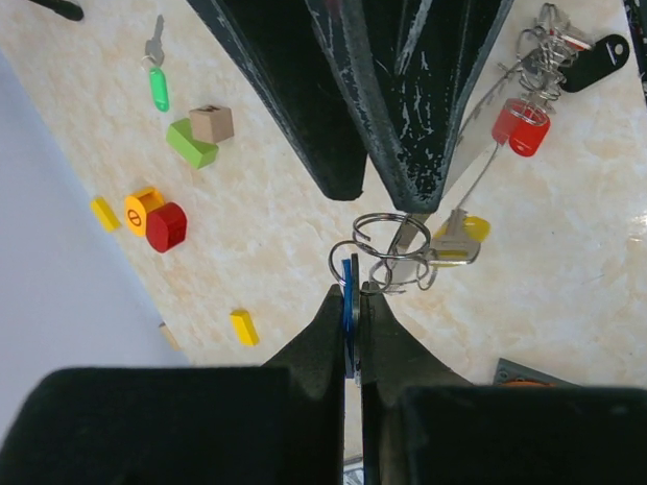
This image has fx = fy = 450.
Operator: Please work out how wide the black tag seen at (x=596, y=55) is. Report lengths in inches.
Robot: 0.8 in.
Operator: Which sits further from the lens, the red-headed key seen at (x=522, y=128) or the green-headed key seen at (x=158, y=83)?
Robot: The green-headed key.
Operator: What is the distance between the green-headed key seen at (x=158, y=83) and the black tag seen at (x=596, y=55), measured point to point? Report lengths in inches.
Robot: 16.7 in.
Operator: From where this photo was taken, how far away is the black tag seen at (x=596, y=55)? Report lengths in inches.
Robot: 11.2 in.
